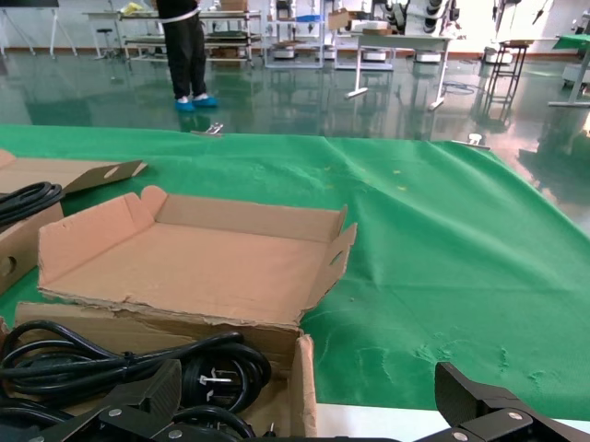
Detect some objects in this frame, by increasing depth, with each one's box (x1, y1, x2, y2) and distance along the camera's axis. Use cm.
1. black power cable: [173, 405, 256, 438]; 21.7 cm
2. black power cable: [0, 399, 72, 427]; 23.5 cm
3. black power cable: [0, 320, 271, 413]; 25.2 cm
4. open cardboard box: [16, 186, 357, 436]; 35.0 cm
5. open cardboard box: [0, 149, 146, 295]; 36.0 cm
6. black power cable: [0, 181, 64, 227]; 37.3 cm
7. green tablecloth: [0, 126, 590, 419]; 39.5 cm
8. white folding table: [346, 34, 452, 110]; 298.7 cm
9. open cardboard box: [327, 8, 350, 30]; 340.9 cm
10. metal shelf rack: [334, 32, 395, 71]; 466.0 cm
11. metal shelf rack: [262, 0, 325, 69]; 491.8 cm
12. metal shelf rack: [120, 11, 262, 66]; 523.3 cm
13. white folding table: [82, 11, 121, 59]; 531.5 cm

